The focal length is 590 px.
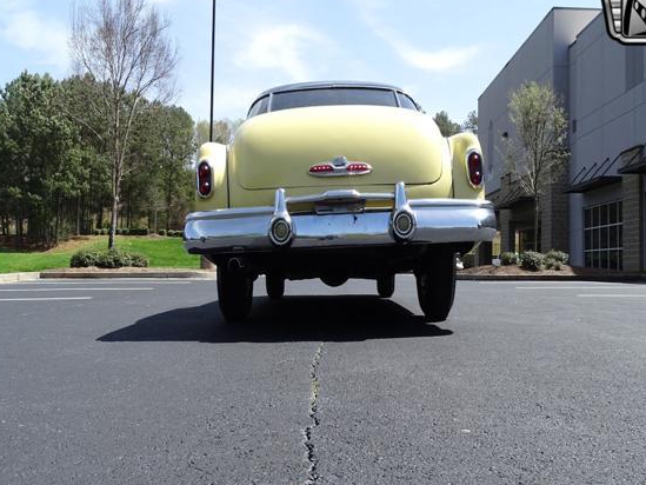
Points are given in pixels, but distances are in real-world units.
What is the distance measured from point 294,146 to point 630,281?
16652 millimetres

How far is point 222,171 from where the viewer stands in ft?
16.1

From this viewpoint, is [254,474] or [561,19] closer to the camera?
[254,474]

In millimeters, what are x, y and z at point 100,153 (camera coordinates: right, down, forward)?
(-18707, -7480, 49767)

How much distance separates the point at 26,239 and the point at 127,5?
110 ft

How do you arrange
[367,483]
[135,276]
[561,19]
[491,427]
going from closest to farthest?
[367,483]
[491,427]
[135,276]
[561,19]

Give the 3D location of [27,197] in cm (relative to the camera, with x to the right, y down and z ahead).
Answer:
(-2149, -330, 4316)

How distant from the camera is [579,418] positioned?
2.85 m

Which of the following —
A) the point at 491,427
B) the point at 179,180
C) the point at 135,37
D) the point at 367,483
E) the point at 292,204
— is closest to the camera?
the point at 367,483

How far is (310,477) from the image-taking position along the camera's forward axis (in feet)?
7.20

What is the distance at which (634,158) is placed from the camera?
23.5 metres

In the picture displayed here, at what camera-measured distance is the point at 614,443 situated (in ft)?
8.31

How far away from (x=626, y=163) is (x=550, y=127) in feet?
11.4

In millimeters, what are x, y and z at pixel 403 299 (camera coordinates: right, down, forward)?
(1127, 802, 8338)

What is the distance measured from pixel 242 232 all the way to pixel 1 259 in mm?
32258

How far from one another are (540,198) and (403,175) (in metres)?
30.9

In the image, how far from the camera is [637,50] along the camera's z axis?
2404cm

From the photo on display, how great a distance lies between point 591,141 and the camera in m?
28.5

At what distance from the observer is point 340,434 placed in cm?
260

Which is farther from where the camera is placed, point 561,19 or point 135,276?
point 561,19

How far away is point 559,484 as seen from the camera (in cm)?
214

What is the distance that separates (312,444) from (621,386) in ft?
6.57

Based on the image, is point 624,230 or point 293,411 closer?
point 293,411
